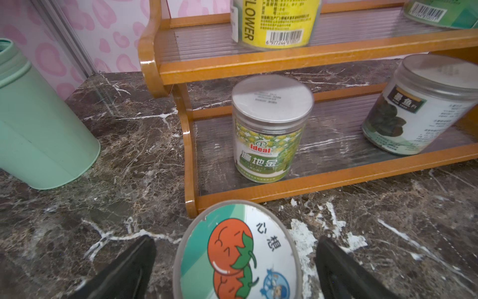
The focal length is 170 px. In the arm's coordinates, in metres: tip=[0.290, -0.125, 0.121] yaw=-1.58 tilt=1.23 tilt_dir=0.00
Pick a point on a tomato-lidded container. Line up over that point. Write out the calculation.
Tomato-lidded container: at (238, 259)
Going straight down, the gripper lands at: (234, 254)
Error right in the picture ≈ 0.002 m
Error up in the picture ≈ -0.002 m
Picture right, in the arm's axes = (cos(yaw), sin(yaw)) = (cos(-1.58), sin(-1.58)) = (-0.009, -1.000)
Picture up, in the arm's axes = (-sin(yaw), cos(yaw)) = (1.000, -0.009)
Move = error right * picture right + error up * picture up = 0.002 * (-0.009, -1.000) + (-0.002) * (1.000, -0.009) = (-0.002, -0.002) m
New position = tip + move = (0.290, -0.125) + (-0.002, -0.002) = (0.288, -0.127) m
Length of the move = sqrt((-0.002)^2 + (-0.002)^2) = 0.003 m
Lined up to begin with (within 0.02 m)? 0.003 < 0.02, so yes
